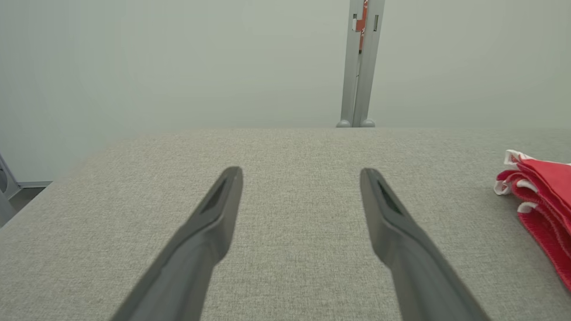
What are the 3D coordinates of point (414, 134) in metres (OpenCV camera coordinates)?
(0.195, -0.040, 0.425)

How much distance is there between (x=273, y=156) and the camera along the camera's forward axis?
14.32 inches

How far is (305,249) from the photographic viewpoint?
23.8 cm

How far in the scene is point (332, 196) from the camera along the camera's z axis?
0.959 feet

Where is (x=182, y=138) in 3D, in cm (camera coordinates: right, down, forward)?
(-15.5, -3.4, 43.7)

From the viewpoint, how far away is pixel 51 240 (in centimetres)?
26.6

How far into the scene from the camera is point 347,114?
769 millimetres

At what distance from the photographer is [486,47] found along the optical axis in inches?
26.50

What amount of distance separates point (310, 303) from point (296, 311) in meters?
0.012

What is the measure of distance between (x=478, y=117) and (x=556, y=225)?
663mm

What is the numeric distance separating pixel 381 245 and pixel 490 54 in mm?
819

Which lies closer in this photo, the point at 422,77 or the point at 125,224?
the point at 125,224

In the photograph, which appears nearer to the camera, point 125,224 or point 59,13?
point 125,224

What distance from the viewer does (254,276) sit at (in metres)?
0.219

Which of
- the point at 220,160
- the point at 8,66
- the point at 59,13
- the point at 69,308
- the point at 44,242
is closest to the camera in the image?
the point at 69,308

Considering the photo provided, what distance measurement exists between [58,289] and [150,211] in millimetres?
94

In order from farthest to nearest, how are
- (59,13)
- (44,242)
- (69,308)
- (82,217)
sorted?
(59,13), (82,217), (44,242), (69,308)

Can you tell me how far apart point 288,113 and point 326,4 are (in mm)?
271

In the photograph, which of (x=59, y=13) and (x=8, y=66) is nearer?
(x=59, y=13)

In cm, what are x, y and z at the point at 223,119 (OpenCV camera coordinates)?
(-16.3, -11.0, 76.7)

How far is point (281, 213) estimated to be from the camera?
0.275m

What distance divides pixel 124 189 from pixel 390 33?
635 mm

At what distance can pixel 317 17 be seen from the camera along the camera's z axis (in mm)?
642
